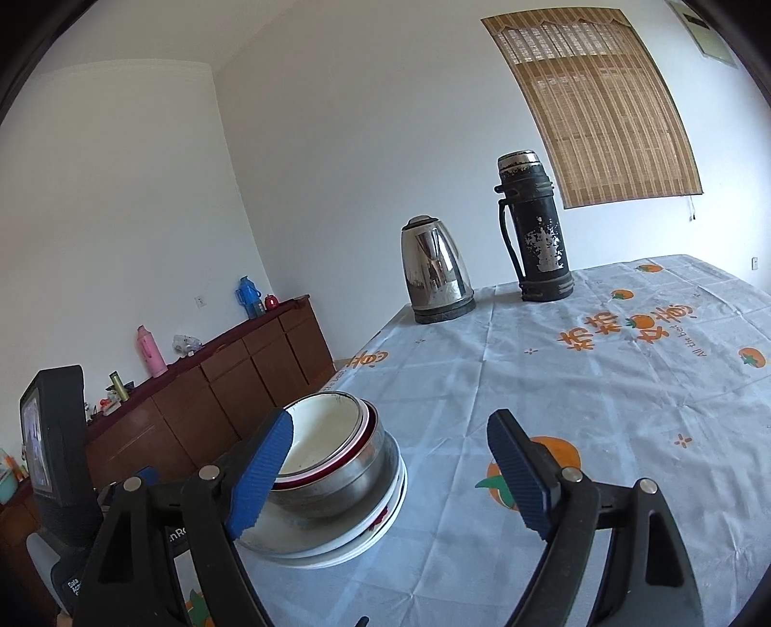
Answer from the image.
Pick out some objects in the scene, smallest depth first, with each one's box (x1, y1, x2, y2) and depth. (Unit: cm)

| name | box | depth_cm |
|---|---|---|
| white plate | [267, 457, 408, 570] | 17.6 |
| stainless steel bowl | [267, 403, 388, 518] | 18.8 |
| white plate | [238, 432, 402, 558] | 20.5 |
| black thermos flask | [495, 150, 573, 302] | 57.0 |
| silver electric kettle | [401, 215, 476, 324] | 68.3 |
| brown wooden cabinet | [0, 296, 334, 625] | 140.5 |
| pink thermos bottle | [137, 326, 168, 377] | 153.9 |
| clear plastic bag | [173, 335, 202, 356] | 184.8 |
| blue thermos flask | [235, 276, 266, 319] | 239.8 |

